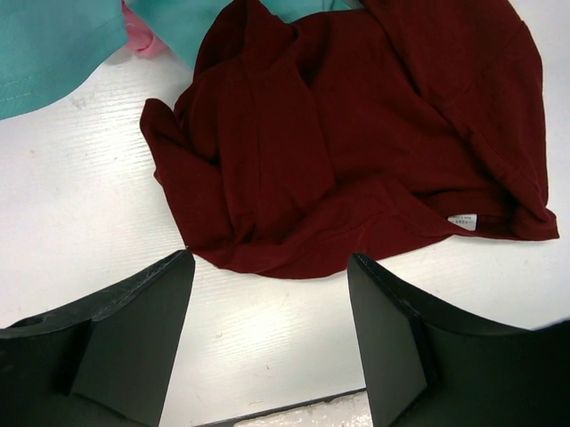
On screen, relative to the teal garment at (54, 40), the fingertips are lower.
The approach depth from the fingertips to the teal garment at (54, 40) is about 4 inches.
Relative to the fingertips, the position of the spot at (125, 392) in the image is lower.
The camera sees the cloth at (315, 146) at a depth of 11 inches.
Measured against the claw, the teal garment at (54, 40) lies left.
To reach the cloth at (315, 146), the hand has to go right.
